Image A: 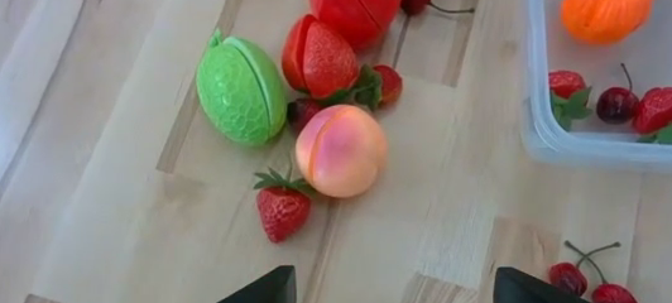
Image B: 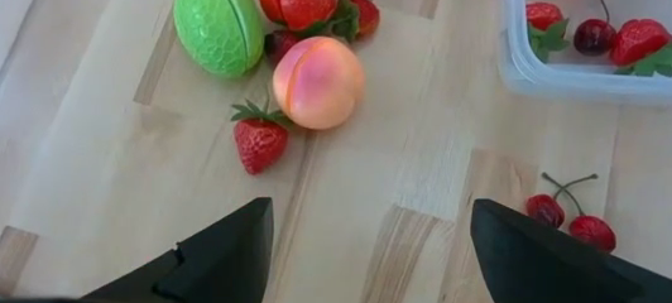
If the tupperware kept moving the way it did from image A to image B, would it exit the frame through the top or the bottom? The top
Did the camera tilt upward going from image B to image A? Yes
